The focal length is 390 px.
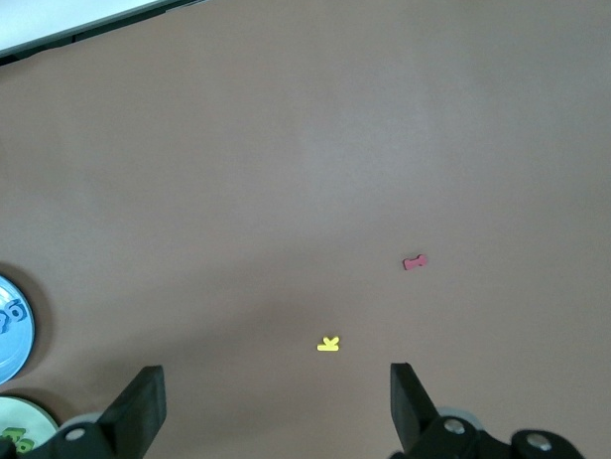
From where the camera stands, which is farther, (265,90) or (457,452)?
(265,90)

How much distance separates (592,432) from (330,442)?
1.369ft

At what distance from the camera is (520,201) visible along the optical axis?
58.4cm

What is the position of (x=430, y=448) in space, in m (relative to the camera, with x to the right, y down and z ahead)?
(0.031, 0.055, 0.095)

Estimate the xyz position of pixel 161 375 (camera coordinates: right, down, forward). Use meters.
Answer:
(-0.058, 0.058, 0.153)

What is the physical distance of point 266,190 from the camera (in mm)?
592

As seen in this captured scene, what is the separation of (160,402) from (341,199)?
0.472m

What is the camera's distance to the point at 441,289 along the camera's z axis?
0.597 meters

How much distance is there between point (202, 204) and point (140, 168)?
0.368 ft

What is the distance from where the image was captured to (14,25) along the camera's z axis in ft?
1.902

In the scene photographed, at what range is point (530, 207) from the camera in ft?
1.917

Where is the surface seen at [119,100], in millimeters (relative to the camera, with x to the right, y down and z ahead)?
(-287, -198, 586)

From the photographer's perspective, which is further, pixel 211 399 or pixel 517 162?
pixel 211 399

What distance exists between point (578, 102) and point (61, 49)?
0.788 meters

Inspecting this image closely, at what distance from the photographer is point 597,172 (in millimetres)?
578

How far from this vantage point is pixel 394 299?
60.0 cm

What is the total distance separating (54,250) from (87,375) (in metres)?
0.209

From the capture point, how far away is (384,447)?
619 mm

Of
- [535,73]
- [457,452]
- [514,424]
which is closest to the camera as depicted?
[457,452]

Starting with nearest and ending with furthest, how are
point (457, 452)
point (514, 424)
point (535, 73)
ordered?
point (457, 452)
point (535, 73)
point (514, 424)

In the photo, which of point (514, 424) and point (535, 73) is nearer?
point (535, 73)

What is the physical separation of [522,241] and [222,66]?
0.531 metres

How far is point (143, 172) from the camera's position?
0.594 m
